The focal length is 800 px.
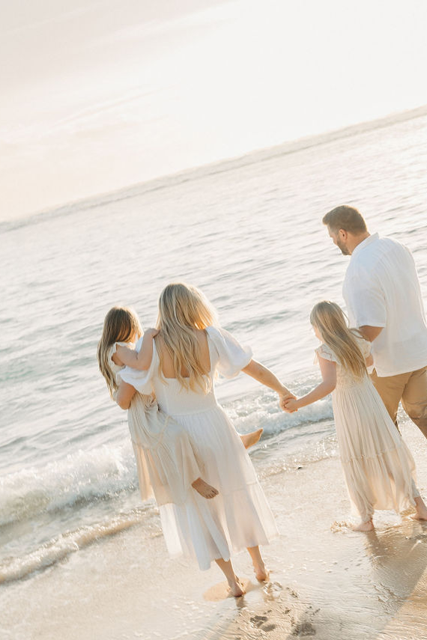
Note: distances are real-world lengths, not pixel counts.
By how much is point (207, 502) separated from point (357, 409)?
3.39ft

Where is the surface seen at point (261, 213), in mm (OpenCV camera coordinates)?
(1693, -3662, 28215)

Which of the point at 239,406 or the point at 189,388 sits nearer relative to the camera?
the point at 189,388

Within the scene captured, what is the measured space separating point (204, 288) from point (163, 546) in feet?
38.8

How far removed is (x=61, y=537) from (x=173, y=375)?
303cm

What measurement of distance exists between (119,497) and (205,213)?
92.9 ft

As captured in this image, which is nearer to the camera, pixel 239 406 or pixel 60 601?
pixel 60 601

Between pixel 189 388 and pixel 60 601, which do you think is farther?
pixel 60 601

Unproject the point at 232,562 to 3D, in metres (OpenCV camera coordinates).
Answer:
(0.12, 1.61, 5.21)

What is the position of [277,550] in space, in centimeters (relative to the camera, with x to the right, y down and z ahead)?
(42, 151, 513)

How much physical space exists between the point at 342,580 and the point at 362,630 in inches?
23.8

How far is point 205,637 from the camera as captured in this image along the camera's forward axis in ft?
14.1

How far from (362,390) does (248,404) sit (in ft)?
14.4

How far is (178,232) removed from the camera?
3020cm

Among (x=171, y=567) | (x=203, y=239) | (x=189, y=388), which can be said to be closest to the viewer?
(x=189, y=388)

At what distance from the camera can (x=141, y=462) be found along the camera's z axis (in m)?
4.50

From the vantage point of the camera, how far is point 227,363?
4.35 metres

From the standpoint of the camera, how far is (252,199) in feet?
115

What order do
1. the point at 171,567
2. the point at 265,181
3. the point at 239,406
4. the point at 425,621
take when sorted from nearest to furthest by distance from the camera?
the point at 425,621, the point at 171,567, the point at 239,406, the point at 265,181

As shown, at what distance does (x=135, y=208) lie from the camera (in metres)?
55.5

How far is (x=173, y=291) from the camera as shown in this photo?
429 centimetres

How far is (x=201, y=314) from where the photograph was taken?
4.32 meters

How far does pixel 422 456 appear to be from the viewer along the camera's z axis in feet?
19.9
